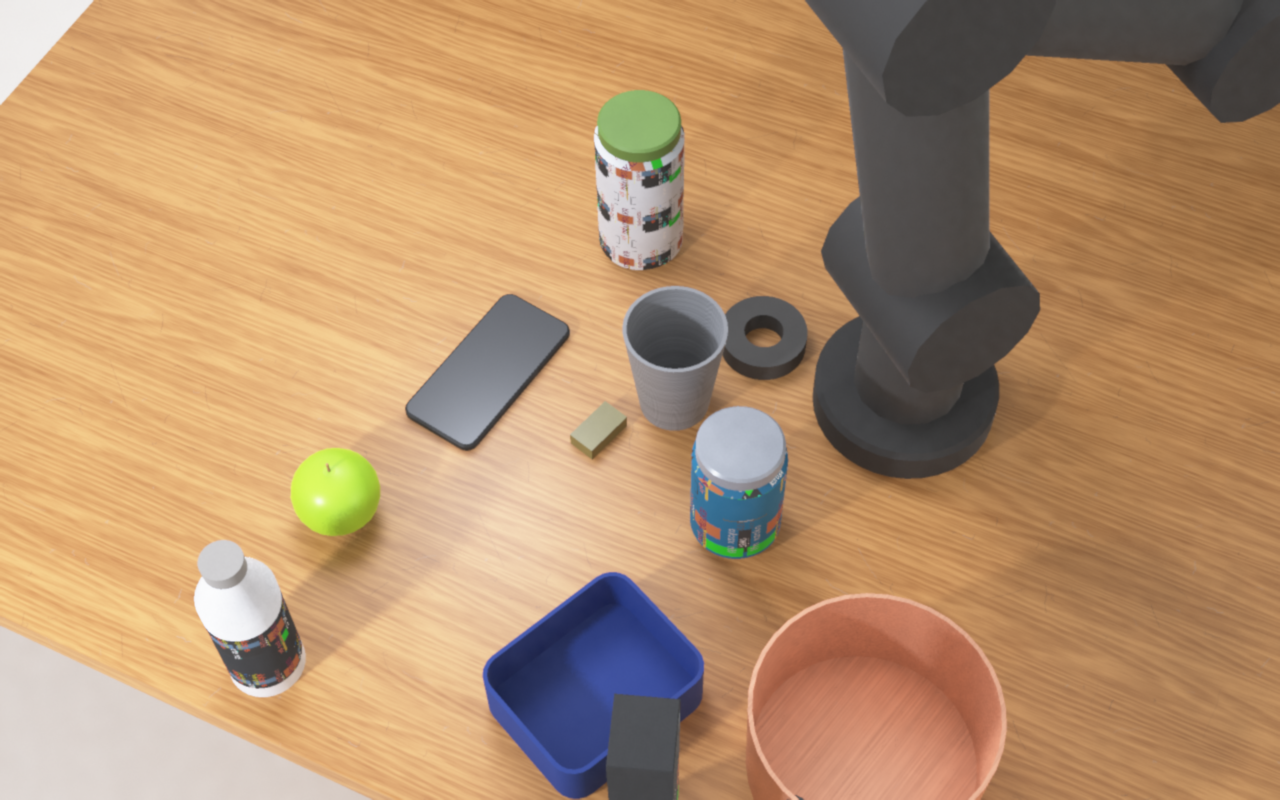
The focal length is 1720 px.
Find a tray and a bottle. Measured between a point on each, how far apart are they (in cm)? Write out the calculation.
Tray: pixel (582, 675), depth ≈ 124.8 cm
Bottle: pixel (248, 620), depth ≈ 115.0 cm
Difference across the image ≈ 22.6 cm
Depth difference = 124.8 - 115.0 = 9.8 cm
Distance = sqrt(difference across the image^2 + depth difference^2) = sqrt(22.6^2 + 9.8^2) = 24.6 cm
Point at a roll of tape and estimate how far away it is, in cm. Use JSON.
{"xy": [770, 319], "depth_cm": 140.4}
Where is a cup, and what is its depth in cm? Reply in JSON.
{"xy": [674, 343], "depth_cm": 136.2}
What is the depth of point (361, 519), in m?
1.29
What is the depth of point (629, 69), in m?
1.58
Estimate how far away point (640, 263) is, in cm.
143.6
